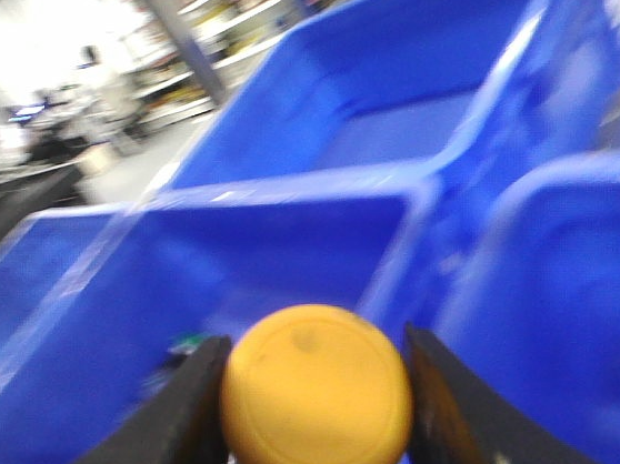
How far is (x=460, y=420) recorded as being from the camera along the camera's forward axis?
8.1 cm

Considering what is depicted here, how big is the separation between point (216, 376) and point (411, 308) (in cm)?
23.2

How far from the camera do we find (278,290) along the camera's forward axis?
63.3 cm

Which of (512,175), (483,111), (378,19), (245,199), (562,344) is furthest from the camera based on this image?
(378,19)

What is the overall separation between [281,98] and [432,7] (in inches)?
9.45

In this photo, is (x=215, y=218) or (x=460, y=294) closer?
(x=460, y=294)

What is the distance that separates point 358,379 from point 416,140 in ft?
2.019

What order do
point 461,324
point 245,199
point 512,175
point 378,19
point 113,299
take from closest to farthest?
point 461,324
point 512,175
point 245,199
point 113,299
point 378,19

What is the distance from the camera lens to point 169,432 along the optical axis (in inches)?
3.09

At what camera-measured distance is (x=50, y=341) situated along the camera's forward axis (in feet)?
1.868

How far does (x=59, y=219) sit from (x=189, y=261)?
35.0 centimetres

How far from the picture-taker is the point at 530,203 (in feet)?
0.948

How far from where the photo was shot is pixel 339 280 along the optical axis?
527 millimetres

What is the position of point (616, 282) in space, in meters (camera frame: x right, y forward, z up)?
(0.176, 0.318, -0.029)

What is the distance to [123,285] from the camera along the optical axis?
62.2cm

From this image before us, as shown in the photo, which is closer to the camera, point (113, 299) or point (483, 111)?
point (483, 111)

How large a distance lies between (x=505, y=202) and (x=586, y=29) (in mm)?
260

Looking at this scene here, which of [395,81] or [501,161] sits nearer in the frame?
[501,161]

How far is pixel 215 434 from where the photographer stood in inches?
3.84

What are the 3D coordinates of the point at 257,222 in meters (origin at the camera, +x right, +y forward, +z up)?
(-0.050, 0.513, 0.009)

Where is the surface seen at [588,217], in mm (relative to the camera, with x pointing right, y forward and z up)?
(146, 290, 8)

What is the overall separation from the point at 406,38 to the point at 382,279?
46.3 centimetres

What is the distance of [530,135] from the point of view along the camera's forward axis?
40.3 cm
